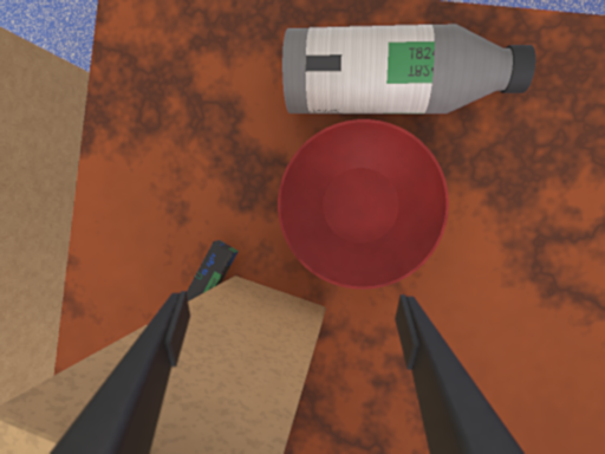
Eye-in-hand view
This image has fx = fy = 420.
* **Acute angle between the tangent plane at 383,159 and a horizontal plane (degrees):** 43 deg
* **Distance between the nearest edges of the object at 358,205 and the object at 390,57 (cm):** 0.8cm
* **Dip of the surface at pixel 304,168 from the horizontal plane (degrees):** 53 deg
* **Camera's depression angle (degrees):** 82 deg
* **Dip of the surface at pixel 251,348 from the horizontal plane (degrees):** 90 deg
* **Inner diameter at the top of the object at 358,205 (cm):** 11.2cm
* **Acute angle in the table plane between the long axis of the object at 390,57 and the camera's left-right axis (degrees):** 2 deg
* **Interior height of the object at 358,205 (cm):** 3.4cm
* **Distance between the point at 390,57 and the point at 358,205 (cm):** 10.7cm
